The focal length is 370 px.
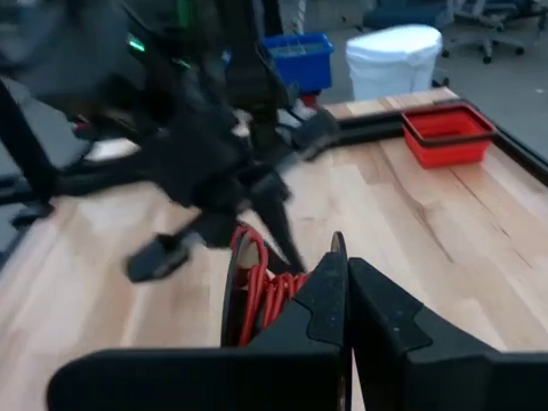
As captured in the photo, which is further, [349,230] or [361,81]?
[361,81]

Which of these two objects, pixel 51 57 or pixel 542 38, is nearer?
pixel 51 57

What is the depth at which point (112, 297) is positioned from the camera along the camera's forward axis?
0.435 meters

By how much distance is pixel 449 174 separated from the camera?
0.519 meters

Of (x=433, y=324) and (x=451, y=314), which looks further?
(x=451, y=314)

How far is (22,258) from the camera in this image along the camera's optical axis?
0.521 metres

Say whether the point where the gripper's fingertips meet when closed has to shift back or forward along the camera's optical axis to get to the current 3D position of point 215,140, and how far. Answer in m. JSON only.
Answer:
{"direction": "forward", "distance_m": 0.109}

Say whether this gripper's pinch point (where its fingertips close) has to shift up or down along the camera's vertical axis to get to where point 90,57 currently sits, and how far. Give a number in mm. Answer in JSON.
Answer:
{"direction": "up", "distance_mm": 97}

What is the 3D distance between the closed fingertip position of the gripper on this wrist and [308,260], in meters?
0.326

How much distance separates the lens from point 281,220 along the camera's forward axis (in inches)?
10.31

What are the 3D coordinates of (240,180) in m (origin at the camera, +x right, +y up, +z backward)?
(-0.022, 0.017, -0.260)

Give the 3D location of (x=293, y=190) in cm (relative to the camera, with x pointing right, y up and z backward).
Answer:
(3.1, 2.3, -55.0)

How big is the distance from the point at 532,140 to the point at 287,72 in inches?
55.90

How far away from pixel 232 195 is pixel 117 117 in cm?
8.7

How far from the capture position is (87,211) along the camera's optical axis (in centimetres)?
58.9

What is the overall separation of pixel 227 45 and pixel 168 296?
345 mm

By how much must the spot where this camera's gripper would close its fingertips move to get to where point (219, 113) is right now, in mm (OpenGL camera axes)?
(-52, 72, -109)

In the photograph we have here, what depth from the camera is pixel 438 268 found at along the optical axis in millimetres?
385

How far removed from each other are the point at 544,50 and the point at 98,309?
3.877 metres

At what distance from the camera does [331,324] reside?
64mm

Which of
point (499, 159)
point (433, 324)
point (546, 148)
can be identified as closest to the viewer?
point (433, 324)

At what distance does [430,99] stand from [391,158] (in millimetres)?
235

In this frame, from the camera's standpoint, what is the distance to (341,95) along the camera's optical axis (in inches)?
102.42

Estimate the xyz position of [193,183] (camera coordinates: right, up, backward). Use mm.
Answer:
(-48, 13, -228)

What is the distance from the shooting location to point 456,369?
0.041 m

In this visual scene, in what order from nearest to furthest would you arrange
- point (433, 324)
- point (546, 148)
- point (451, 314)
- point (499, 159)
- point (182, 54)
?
point (433, 324) < point (182, 54) < point (451, 314) < point (499, 159) < point (546, 148)

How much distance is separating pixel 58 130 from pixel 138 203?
9.173 feet
